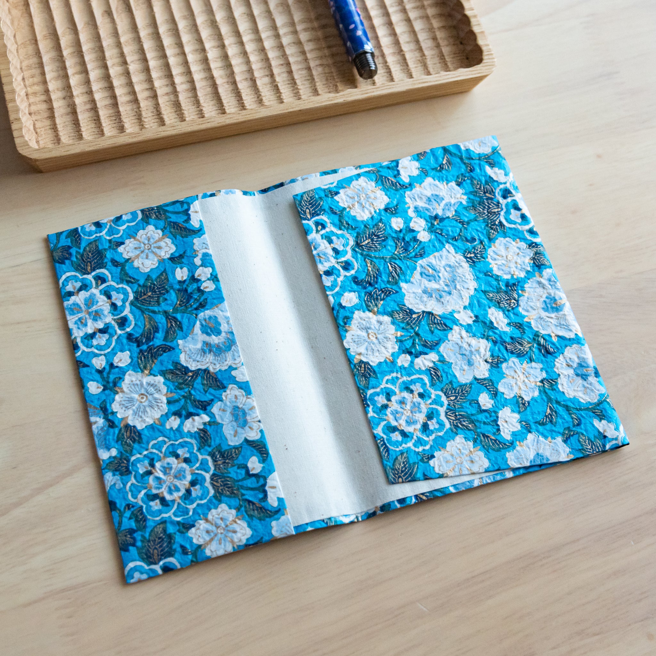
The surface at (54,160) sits forty-two centimetres from the camera.
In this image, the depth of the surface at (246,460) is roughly thirty-nine centimetres.
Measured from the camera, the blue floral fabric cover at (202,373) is forty centimetres away.
